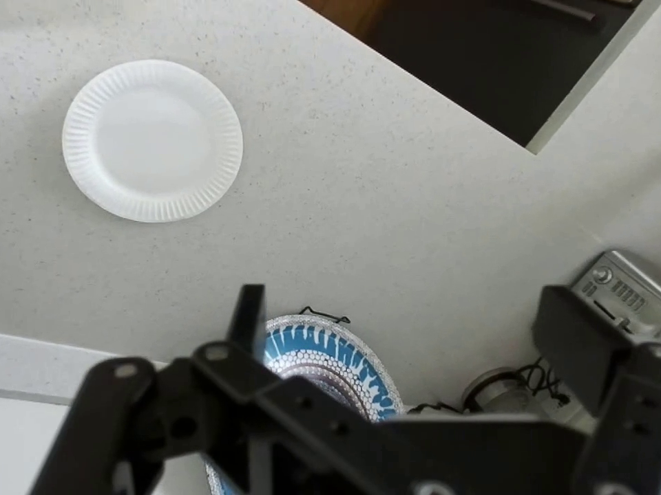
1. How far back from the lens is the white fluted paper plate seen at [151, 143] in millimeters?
~666 millimetres
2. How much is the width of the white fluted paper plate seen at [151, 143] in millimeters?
~223 millimetres
